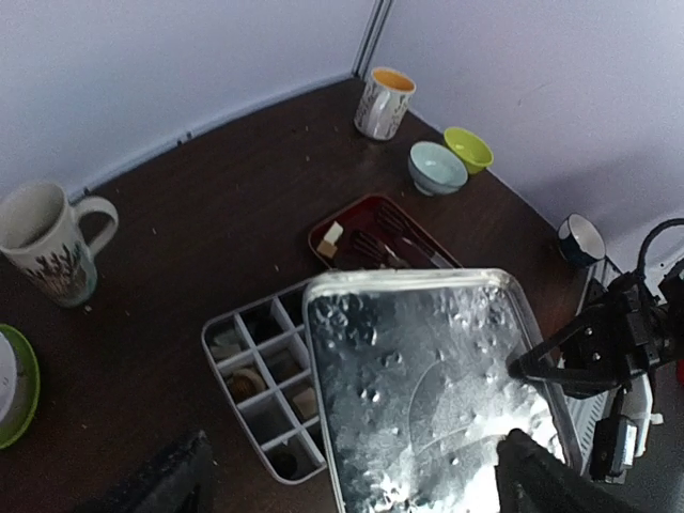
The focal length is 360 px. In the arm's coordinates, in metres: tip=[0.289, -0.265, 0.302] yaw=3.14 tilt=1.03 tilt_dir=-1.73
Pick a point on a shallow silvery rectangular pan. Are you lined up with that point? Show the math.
Shallow silvery rectangular pan: pixel (412, 347)
Going straight down, the gripper lands at: (280, 468)
Gap right in the picture ≈ 0.064 m
Gap up in the picture ≈ 0.074 m
Picture right, in the arm's axes = (cos(yaw), sin(yaw)) = (cos(3.14), sin(3.14)) = (-1.000, 0.002)
Picture up, in the arm's axes = (-sin(yaw), cos(yaw)) = (-0.002, -1.000)
Move = gap right × picture right + gap up × picture up = 0.064 × (-1.000, 0.002) + 0.074 × (-0.002, -1.000) = (-0.064, -0.074) m
New position = tip + move = (0.289, -0.265) + (-0.064, -0.074) = (0.225, -0.339) m
Length of the move = √((-0.064)² + (-0.074)²) = 0.098 m
Lined up (within 0.02 m)? 0.098 ≥ 0.02, so no
